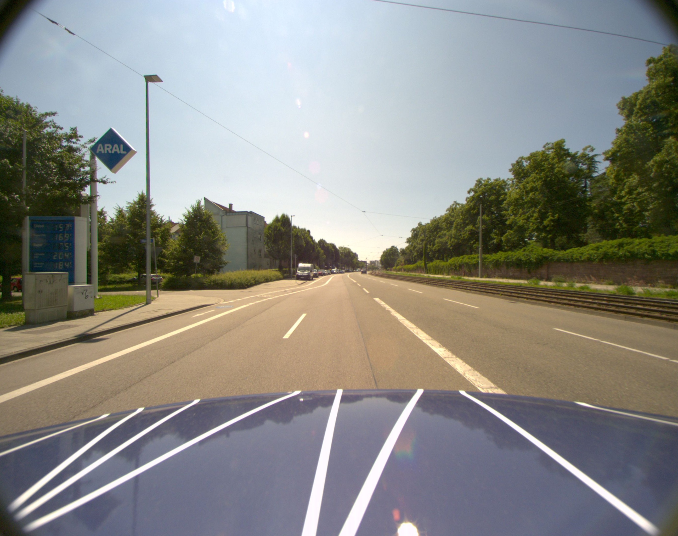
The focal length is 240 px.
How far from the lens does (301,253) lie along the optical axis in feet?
172

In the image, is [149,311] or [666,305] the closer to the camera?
[149,311]

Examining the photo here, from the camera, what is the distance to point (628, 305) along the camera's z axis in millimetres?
10294

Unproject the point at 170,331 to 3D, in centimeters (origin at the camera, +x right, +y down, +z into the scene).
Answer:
(-494, 176, 692)

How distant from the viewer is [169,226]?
2821cm

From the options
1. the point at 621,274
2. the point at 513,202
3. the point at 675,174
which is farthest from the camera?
the point at 513,202

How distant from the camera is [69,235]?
28.8 ft

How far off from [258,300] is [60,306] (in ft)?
25.1

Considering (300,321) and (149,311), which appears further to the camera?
(149,311)

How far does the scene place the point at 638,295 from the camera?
12257mm

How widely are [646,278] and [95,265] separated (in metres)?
32.1

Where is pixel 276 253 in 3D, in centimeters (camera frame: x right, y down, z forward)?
(-1021, -268, 3778)

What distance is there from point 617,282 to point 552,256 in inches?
208

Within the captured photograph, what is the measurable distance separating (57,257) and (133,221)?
21.5m

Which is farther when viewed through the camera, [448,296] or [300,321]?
[448,296]

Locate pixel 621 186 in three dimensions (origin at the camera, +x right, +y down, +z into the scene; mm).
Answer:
(25302, -7547, 21463)

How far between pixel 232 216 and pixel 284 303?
33447mm

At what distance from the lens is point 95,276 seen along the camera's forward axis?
1129 cm

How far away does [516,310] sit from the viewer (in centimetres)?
913

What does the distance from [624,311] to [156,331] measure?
646 inches

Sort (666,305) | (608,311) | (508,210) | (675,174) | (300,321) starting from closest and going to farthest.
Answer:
(300,321), (608,311), (666,305), (675,174), (508,210)

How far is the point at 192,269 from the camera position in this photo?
75.1ft

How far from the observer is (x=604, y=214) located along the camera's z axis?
23.3 m
